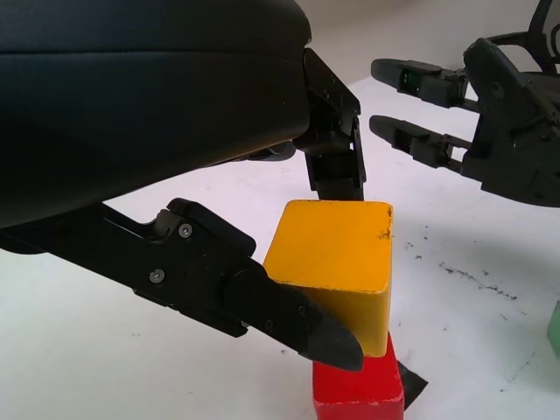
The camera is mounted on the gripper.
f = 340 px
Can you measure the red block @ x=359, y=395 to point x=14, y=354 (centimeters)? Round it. 25 cm
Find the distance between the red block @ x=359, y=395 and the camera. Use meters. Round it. 0.17 m
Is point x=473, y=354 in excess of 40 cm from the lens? No
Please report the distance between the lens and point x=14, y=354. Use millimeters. 248 mm
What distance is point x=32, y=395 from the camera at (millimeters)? 228 mm
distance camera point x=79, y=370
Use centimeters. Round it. 24 cm
